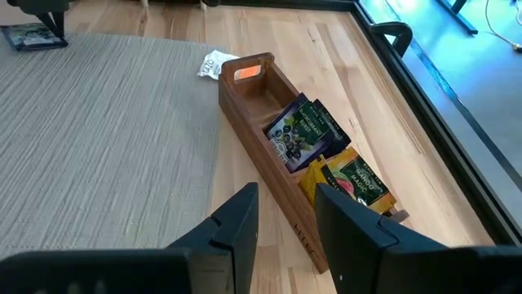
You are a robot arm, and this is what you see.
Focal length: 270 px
does the small brown wooden box seen at 256,96 fall within 20 cm of gripper tips
Write 1 for yes and 0 for no.
=> 0
